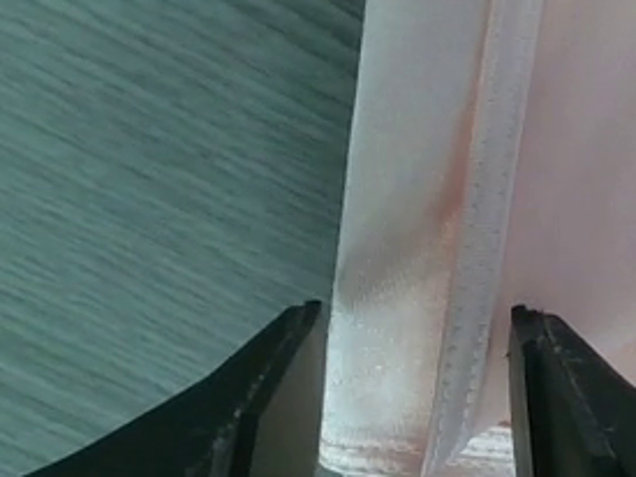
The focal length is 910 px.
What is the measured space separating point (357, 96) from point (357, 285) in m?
0.03

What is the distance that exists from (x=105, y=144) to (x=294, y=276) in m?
0.04

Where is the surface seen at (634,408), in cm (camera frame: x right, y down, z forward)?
(3.5, 1.9, 9.6)

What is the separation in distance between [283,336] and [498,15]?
0.197 feet

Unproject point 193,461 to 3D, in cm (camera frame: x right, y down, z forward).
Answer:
(-1.1, 2.1, 8.6)

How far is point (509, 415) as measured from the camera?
0.17 m

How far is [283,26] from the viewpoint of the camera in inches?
6.02

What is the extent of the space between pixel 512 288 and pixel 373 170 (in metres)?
0.03

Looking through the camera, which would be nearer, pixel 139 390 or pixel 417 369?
pixel 417 369

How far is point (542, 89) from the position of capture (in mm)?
145

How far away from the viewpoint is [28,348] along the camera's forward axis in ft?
0.63

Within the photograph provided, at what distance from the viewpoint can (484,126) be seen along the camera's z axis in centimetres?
14.7

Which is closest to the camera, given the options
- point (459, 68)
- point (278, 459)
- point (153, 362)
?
point (278, 459)

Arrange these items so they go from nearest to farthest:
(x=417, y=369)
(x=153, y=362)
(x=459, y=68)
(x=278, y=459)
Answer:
(x=278, y=459), (x=459, y=68), (x=417, y=369), (x=153, y=362)

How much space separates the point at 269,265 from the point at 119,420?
0.05 m

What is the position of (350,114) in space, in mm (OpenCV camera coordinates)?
(6, -21, 158)

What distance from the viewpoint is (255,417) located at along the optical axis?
10.0cm

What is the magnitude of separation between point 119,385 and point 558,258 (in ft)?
0.31

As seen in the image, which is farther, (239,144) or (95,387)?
(95,387)

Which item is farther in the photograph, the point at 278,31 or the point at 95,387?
the point at 95,387

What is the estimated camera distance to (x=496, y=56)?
14.3 centimetres

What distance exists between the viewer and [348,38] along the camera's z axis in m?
0.15

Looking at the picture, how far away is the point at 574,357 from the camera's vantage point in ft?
0.38
